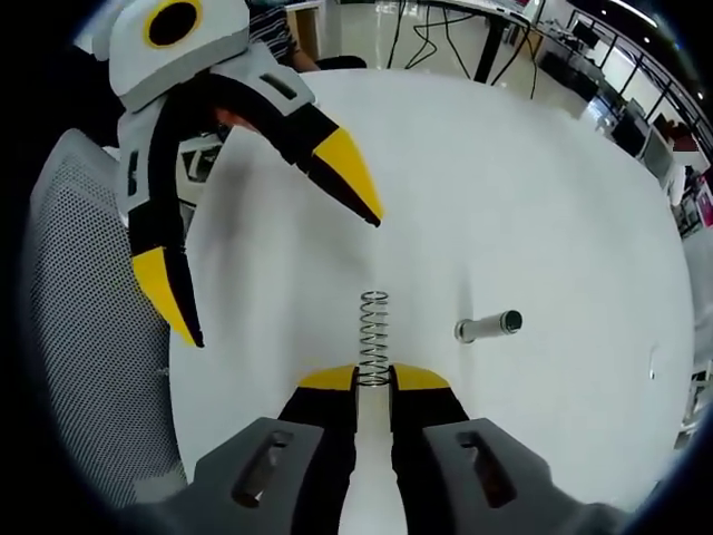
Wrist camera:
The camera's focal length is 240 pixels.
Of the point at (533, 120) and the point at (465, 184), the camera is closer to the point at (465, 184).
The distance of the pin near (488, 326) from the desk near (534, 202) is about 16.0cm.
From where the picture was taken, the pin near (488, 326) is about 10.5cm away.
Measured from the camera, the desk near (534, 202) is 18.4cm away.
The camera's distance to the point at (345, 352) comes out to 14.1cm.
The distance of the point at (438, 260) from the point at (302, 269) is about 9.6cm.
